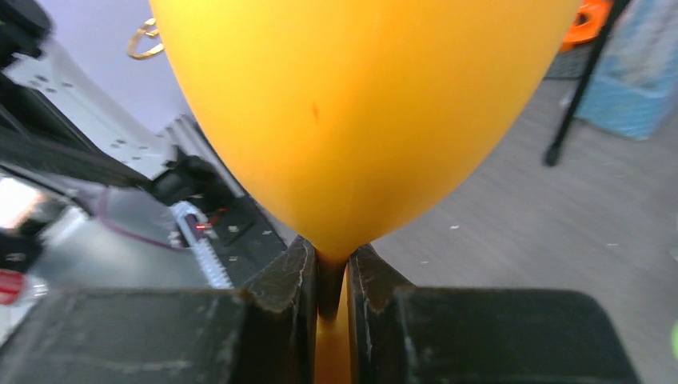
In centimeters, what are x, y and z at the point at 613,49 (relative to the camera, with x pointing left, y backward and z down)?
(-30.5, -38.3, -16.1)

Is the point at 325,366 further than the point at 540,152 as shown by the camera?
No

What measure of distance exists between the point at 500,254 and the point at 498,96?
412mm

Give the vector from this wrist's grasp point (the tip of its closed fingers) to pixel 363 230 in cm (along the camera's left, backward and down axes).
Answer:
(-0.8, 6.6, -0.8)

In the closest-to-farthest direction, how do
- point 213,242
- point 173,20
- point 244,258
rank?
1. point 173,20
2. point 244,258
3. point 213,242

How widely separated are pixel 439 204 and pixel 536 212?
0.121 meters

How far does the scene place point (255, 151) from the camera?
69 millimetres

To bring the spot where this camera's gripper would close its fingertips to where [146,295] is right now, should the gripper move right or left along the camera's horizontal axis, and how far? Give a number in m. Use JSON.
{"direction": "left", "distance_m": 0.016}

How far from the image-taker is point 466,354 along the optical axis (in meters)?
0.031

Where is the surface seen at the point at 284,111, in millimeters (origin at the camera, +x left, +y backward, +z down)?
(10, -61, -14)

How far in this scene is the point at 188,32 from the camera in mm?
62

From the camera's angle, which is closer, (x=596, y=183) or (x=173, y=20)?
(x=173, y=20)

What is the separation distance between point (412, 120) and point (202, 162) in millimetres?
562

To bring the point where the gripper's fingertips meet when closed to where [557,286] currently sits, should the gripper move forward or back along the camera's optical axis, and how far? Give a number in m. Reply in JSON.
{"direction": "forward", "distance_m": 0.241}

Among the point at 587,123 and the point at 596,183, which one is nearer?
the point at 596,183

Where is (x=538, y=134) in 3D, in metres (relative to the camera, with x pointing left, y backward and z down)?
(-0.278, -0.483, -0.082)

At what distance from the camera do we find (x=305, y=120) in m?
0.061

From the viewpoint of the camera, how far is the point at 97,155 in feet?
0.426

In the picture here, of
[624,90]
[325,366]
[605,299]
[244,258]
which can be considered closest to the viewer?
[325,366]

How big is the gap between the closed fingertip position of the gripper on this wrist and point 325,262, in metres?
0.050

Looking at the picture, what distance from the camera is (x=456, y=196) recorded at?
1.593 ft

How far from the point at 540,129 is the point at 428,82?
51.1 centimetres

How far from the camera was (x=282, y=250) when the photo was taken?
54.5 cm

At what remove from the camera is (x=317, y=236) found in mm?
87

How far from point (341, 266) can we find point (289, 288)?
0.083ft

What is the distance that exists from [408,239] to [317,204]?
1.387 feet

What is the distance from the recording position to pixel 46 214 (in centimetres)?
80.1
